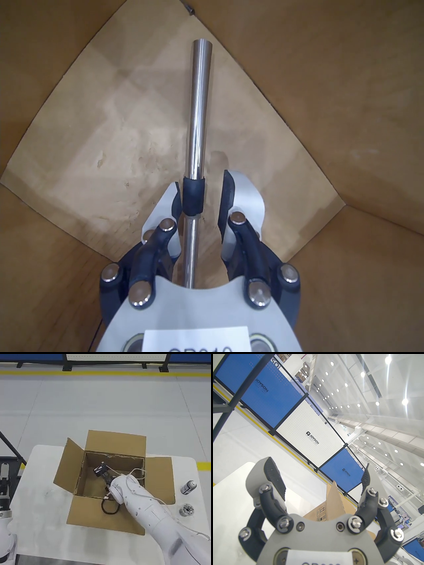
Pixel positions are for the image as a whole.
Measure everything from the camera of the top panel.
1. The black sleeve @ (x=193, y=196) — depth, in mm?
143
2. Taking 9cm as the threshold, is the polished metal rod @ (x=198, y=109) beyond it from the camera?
yes
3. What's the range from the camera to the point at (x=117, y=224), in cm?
15.7
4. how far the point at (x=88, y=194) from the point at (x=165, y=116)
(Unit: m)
0.100
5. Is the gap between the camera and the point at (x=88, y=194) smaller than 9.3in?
yes
